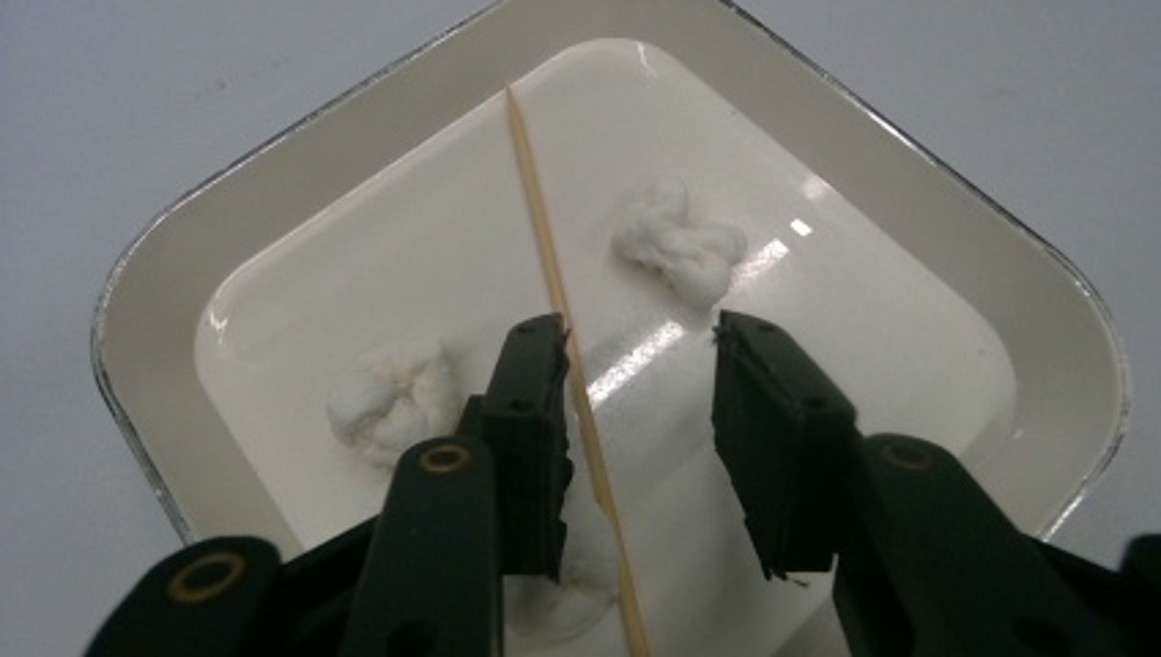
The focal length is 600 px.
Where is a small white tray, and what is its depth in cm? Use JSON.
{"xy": [351, 245], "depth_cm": 13.4}
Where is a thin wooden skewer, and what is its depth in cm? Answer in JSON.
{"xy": [631, 611], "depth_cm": 10.6}
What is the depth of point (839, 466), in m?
0.069
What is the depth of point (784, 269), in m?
0.130
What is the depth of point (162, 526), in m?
0.115
